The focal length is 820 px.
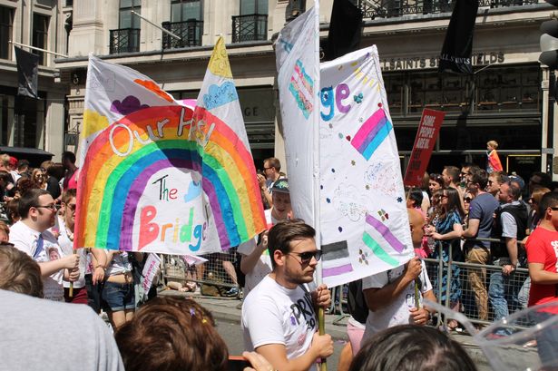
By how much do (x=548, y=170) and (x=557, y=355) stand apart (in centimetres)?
1695

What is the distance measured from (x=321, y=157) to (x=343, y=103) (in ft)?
1.27

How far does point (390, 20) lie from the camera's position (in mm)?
21750

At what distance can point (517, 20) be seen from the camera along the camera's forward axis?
19469 mm

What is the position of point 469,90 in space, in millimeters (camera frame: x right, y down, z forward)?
(4747, -2373, 20531)

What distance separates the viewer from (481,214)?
10320 millimetres

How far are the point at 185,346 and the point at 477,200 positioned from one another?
8.53 meters

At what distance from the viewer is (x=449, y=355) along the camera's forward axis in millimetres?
1996

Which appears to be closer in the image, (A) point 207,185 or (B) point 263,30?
(A) point 207,185

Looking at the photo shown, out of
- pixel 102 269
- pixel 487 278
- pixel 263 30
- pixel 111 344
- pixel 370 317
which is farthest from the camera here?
pixel 263 30

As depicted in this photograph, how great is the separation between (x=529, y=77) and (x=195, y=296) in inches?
430

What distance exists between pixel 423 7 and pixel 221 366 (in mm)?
20070

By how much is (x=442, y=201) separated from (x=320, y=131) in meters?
5.63

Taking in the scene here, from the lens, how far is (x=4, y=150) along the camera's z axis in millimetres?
30047

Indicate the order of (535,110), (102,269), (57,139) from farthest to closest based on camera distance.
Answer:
(57,139) → (535,110) → (102,269)

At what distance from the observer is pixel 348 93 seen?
5.35m

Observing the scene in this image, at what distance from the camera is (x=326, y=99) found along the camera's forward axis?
5320mm

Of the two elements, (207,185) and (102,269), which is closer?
(207,185)

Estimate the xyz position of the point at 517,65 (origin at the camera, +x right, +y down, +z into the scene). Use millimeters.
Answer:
(5755, -2888, 19875)

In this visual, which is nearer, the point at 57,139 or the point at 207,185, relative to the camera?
the point at 207,185

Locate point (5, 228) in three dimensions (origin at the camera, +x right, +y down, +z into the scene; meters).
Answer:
(-2.01, 0.31, 6.07)

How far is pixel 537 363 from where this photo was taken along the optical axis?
199 centimetres

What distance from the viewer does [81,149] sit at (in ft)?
19.0
